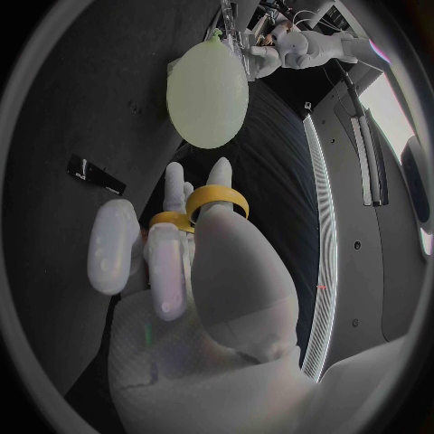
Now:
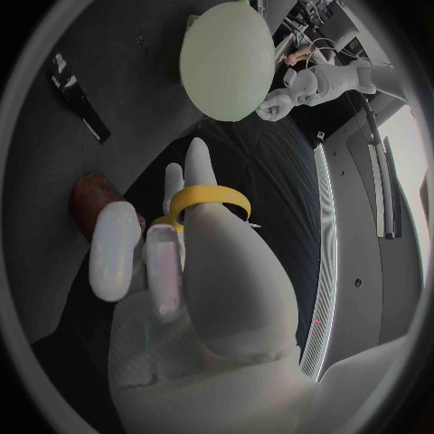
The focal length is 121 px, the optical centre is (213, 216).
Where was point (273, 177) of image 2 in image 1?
[264, 161]
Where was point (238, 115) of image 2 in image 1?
[221, 141]
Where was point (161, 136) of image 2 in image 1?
[161, 164]
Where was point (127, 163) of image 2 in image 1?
[138, 197]
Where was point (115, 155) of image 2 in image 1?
[129, 196]
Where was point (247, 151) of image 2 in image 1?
[236, 142]
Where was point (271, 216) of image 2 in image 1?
[267, 199]
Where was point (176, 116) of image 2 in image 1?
[170, 143]
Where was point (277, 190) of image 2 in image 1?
[269, 172]
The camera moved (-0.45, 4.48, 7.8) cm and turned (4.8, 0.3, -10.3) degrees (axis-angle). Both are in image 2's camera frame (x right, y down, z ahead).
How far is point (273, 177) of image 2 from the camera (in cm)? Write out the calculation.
Same point in image 1: (264, 161)
Lens distortion: too large to triangulate
Depth ≈ 103.0 cm
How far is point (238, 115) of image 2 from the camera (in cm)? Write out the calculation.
Same point in image 1: (221, 141)
Lens distortion: too large to triangulate
Depth ≈ 19.2 cm
